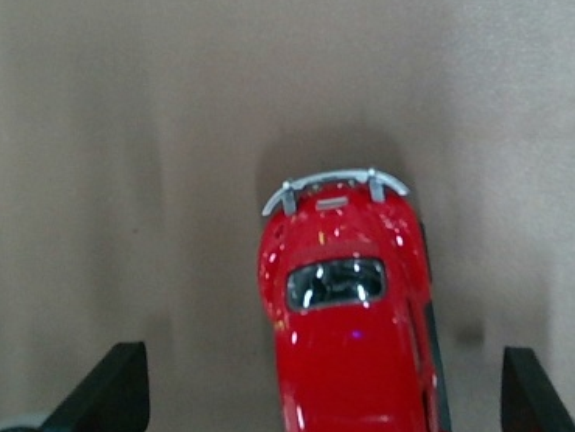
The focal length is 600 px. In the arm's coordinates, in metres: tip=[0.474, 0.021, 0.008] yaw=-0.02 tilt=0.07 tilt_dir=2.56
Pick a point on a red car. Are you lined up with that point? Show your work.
Red car: pixel (355, 359)
Spot straight below the gripper: (330, 362)
Offset right in the image ≈ 0.009 m
Offset up in the image ≈ 0.011 m
Image right, in the arm's axes = (cos(yaw), sin(yaw)) = (cos(-0.02), sin(-0.02)) = (1.000, -0.020)
Image up, in the arm's axes = (-sin(yaw), cos(yaw)) = (0.020, 1.000)
Move = offset right × image right + offset up × image up = 0.009 × (1.000, -0.020) + 0.011 × (0.020, 1.000) = (0.009, 0.011) m
New position = tip + move = (0.474, 0.021) + (0.009, 0.011) = (0.483, 0.032) m
Distance to move = √(0.009² + 0.011²) = 0.014 m
Lined up (within 0.02 m)? 0.014 < 0.02, so yes
